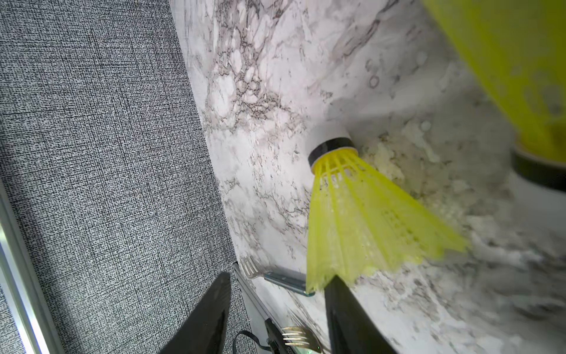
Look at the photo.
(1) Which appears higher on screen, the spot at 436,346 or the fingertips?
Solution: the fingertips
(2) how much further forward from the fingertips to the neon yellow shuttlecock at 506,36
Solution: 0.007 m
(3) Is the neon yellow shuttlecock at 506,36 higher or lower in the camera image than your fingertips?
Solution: higher
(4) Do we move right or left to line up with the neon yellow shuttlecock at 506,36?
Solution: right
